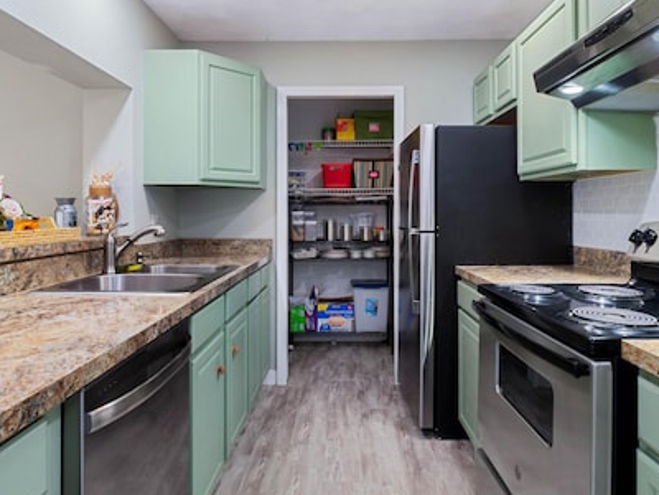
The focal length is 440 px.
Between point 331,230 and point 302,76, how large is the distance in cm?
142

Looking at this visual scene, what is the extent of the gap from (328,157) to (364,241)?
0.88 m

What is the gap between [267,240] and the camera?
321 cm

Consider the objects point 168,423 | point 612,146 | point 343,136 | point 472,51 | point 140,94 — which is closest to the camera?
point 168,423

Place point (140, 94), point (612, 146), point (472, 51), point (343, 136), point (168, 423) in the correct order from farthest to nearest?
1. point (343, 136)
2. point (472, 51)
3. point (140, 94)
4. point (612, 146)
5. point (168, 423)

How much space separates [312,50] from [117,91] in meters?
1.36

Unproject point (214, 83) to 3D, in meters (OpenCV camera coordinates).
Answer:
(-0.70, -1.01, 2.70)

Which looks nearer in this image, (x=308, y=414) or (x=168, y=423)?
(x=168, y=423)

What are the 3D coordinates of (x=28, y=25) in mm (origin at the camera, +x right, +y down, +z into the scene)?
(-1102, -817, 1629)

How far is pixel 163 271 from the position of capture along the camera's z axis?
97.9 inches

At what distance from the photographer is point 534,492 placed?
1.23m

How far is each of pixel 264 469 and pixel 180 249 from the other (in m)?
1.71

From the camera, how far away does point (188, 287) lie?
5.62 feet

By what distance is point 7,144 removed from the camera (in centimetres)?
321

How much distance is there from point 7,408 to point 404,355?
2.31 m

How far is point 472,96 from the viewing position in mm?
3102

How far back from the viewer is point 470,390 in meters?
2.11

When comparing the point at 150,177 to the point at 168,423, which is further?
the point at 150,177

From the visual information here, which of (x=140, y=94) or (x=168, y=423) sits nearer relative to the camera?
(x=168, y=423)

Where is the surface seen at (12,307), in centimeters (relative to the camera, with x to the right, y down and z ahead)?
(-95, 18, 136)

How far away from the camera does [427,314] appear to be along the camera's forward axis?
7.58 ft

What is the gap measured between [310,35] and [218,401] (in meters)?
2.46

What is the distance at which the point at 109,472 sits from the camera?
3.10 feet
